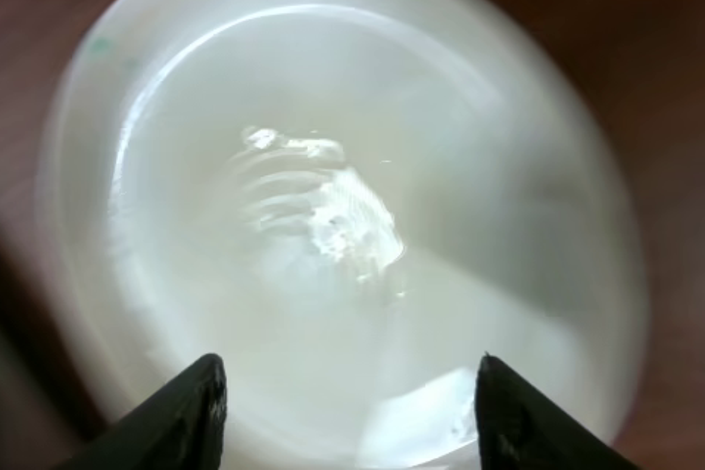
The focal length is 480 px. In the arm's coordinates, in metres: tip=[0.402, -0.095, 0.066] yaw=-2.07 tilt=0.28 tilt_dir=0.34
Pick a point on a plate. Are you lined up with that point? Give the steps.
Plate: at (342, 205)
Where the gripper would land: (393, 262)
Error right in the picture: about -0.018 m
Error up in the picture: about 0.018 m
Picture right, in the arm's axes = (cos(yaw), sin(yaw)) = (cos(-2.07), sin(-2.07)) = (-0.479, -0.878)
Picture up, in the arm's axes = (-sin(yaw), cos(yaw)) = (0.878, -0.479)
Move = error right * picture right + error up * picture up = -0.018 * (-0.479, -0.878) + 0.018 * (0.878, -0.479) = (0.024, 0.007) m
Target = tip + move = (0.402, -0.095) + (0.024, 0.007) = (0.426, -0.088) m
Distance to move = sqrt(0.024^2 + 0.007^2) = 0.025 m
Lined up (within 0.02 m)? 0.025 >= 0.02, so no
